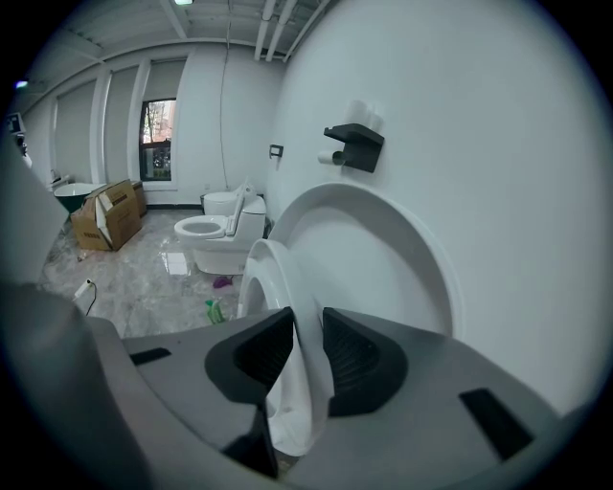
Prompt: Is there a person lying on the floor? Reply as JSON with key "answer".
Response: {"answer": "no"}

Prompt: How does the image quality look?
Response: It is a fisheye view with dark corners, muted colours and slightly soft detail.

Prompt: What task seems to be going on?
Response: Gripping and moving a toilet seat

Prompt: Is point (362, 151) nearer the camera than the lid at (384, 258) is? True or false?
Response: False

